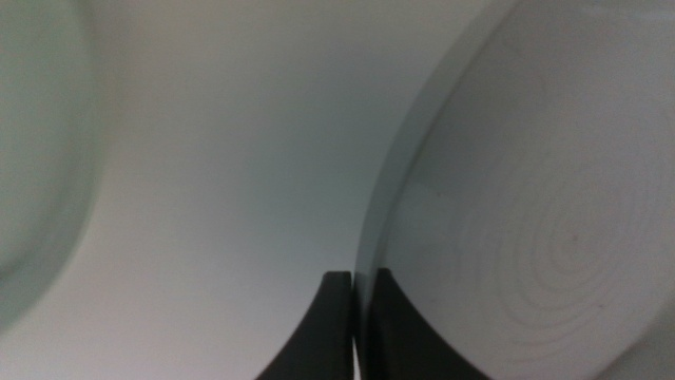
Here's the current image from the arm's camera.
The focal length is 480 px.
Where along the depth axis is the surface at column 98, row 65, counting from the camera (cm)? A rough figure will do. 16cm.
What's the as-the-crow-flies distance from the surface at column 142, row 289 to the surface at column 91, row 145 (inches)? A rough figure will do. 2in.
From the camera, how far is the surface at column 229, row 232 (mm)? 183mm.
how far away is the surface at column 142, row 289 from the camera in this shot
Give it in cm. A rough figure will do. 18cm.
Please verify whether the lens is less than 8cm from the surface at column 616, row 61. Nope.
